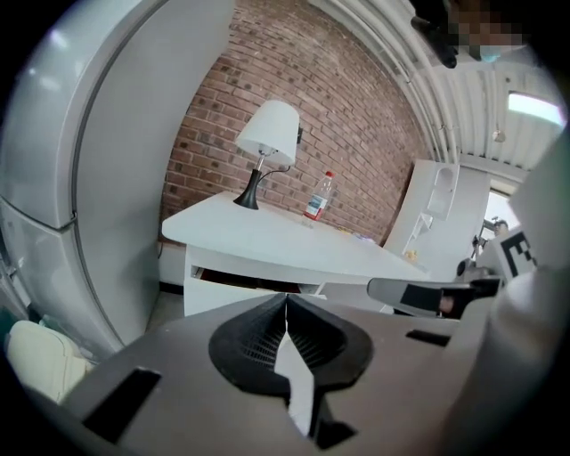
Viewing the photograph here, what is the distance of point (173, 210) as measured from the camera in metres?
0.61

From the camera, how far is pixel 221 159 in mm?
624

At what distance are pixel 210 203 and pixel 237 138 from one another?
0.22 m

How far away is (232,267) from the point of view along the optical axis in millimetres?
248

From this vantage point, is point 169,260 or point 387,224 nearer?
point 169,260

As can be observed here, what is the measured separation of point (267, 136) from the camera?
0.34 m

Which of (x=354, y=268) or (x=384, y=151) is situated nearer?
(x=354, y=268)

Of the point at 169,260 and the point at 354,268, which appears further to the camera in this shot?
the point at 169,260

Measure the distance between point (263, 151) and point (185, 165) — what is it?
45.5 centimetres

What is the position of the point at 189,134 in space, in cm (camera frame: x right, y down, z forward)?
(-48.2, -47.4, 51.1)

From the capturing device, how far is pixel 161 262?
637 millimetres

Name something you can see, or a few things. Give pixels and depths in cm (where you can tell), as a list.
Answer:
- lamp (266,134): 33.4 cm
- bottle (320,198): 48.3 cm
- drawer (219,291)

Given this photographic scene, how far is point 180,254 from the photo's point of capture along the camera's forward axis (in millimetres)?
680

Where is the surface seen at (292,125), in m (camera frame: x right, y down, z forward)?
(0.025, -0.332, 0.372)

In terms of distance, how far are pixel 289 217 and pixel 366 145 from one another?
0.98 meters

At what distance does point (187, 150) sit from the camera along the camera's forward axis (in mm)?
541

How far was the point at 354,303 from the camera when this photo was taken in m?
0.70

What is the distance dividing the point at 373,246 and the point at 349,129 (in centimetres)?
87.1
